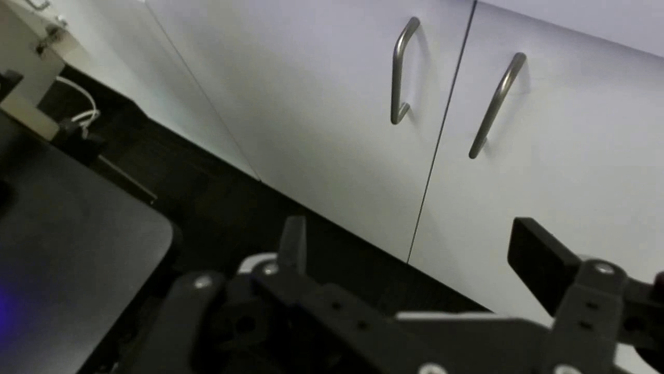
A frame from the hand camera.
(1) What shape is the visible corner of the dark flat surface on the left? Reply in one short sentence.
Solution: The corner is rounded.
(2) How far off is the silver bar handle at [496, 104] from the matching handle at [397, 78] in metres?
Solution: About 0.082 meters
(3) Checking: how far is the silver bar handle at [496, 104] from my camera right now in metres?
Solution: About 0.278 meters
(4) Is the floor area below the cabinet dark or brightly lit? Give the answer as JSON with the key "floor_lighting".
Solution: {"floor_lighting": "dark"}
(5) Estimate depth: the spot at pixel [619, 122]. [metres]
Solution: About 0.268 meters
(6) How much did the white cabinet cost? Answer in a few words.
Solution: Can't tell from the photo.
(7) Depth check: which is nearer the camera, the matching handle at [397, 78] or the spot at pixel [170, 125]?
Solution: The matching handle at [397, 78]
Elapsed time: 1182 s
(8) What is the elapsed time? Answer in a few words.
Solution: 1182 s
